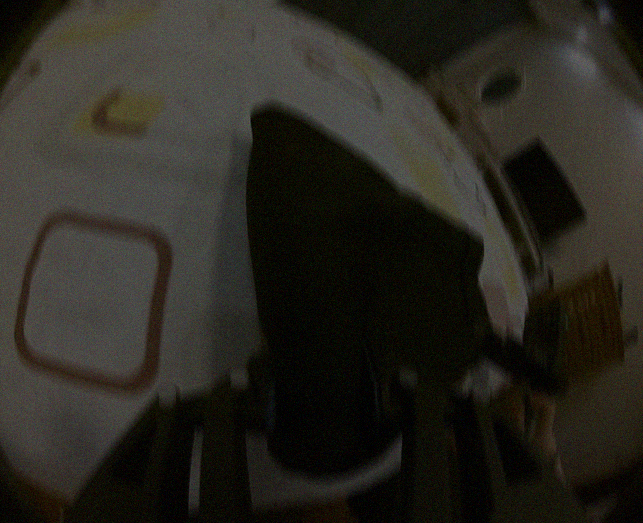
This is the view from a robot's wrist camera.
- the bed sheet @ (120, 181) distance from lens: 11.2 cm
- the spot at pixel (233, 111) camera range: 19.3 cm
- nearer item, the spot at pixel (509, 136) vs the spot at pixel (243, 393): The spot at pixel (243, 393)
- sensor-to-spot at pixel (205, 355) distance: 11.3 cm
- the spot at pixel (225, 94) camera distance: 19.6 cm
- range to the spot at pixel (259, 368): 9.0 cm
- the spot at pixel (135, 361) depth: 8.8 cm
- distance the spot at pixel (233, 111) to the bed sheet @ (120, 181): 13.4 cm
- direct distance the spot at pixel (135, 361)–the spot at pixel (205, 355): 3.9 cm
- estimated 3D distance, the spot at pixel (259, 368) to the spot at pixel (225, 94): 25.8 cm
